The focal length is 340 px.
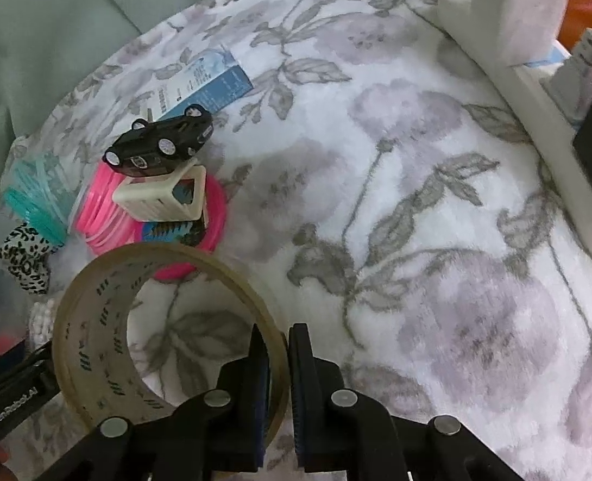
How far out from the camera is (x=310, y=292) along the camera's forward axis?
0.15m

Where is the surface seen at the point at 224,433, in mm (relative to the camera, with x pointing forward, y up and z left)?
(69, -46, 17)

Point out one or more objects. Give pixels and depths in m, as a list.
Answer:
- tape roll [94, 341]: 0.118 m
- white power strip [535, 96]: 0.118 m
- cream basket [165, 194]: 0.166 m
- black toy car [159, 142]: 0.153 m
- floral blanket [432, 216]: 0.143 m

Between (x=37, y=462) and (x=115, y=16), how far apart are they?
0.46 meters

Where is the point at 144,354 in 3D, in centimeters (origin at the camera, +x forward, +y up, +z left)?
(17.3, -6.6, 8.8)

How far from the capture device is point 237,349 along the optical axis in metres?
0.15

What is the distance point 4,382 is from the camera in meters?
0.11

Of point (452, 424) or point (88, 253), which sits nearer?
point (452, 424)

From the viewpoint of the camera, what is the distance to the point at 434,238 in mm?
139

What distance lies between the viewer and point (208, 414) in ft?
0.23

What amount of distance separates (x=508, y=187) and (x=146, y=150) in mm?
180

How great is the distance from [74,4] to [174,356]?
37.6 centimetres

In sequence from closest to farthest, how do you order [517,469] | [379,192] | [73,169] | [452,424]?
[452,424], [517,469], [379,192], [73,169]

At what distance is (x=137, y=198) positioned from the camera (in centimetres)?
17.2

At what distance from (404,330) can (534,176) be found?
0.322ft

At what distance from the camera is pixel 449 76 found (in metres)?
0.16

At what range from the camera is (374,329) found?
5.33 inches

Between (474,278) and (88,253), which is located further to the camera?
(88,253)
